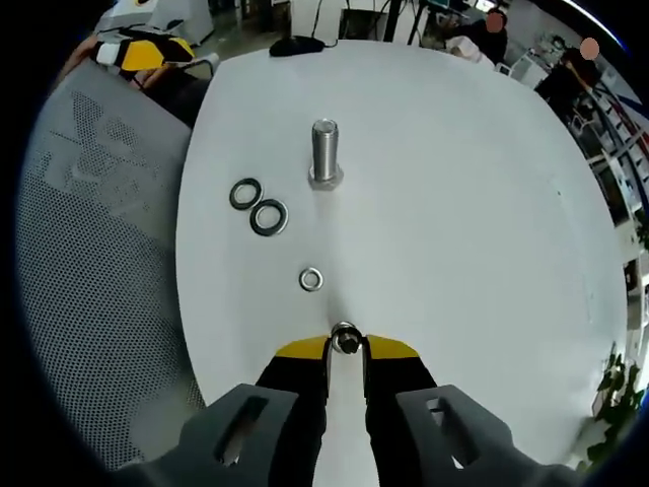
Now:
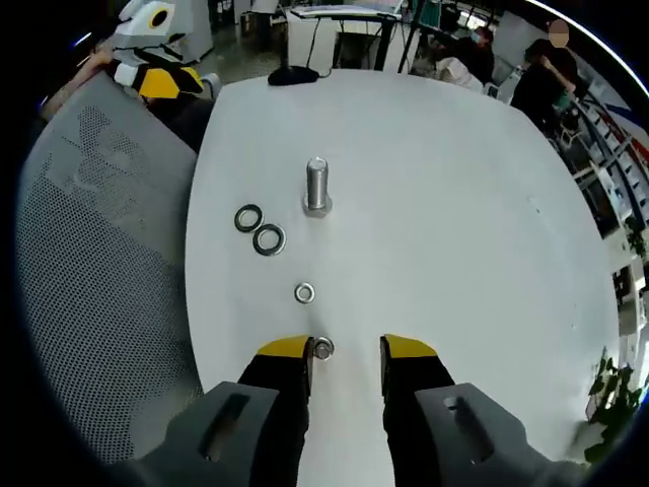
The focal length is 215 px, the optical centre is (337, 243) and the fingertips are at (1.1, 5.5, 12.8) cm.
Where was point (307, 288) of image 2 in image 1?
[314, 274]
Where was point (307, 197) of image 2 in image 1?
[313, 167]
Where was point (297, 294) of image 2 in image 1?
[302, 281]
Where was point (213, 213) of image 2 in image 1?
[207, 190]
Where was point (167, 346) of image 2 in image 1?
[160, 338]
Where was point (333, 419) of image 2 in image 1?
[346, 422]
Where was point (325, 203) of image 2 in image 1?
[334, 173]
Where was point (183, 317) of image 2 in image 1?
[177, 305]
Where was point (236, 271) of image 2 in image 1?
[232, 255]
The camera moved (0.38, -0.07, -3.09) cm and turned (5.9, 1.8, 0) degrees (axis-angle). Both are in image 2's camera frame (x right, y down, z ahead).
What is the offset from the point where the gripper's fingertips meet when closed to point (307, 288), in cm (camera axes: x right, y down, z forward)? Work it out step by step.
In image 1: (314, 274)
Lens distortion: small
Without the rotation = (314, 274) rotated by (-5.9, -1.8, 0) degrees = (307, 297)
Parallax in y = 297 − 288 = 9 px, too small to triangulate
Depth ≈ 20.6 cm
Right of the camera ≈ -2.9 cm
Down from the camera ≈ 4.5 cm
Offset = (right, down, depth) − fingertips = (-2.9, 4.5, 20.6) − (1.1, 5.5, 12.8) = (-4.0, -1.0, 7.8) cm
Between the fingers? no
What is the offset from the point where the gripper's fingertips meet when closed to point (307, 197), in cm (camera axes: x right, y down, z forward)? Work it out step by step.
In image 1: (313, 167)
Lens distortion: small
Without the rotation = (313, 167) rotated by (-5.9, -1.8, 0) degrees = (307, 191)
Parallax in y = 191 − 197 = -6 px, too small to triangulate
Depth ≈ 22.3 cm
Right of the camera = (x − centre x) × depth / focal length = (307 − 337) × 22.3 / 215 = -3.1 cm
Down from the camera = (y − centre y) × depth / focal length = (197 − 243) × 22.3 / 215 = -4.8 cm
Offset = (right, down, depth) − fingertips = (-3.1, -4.8, 22.3) − (1.1, 5.5, 12.8) = (-4.2, -10.3, 9.5) cm
Between the fingers? no
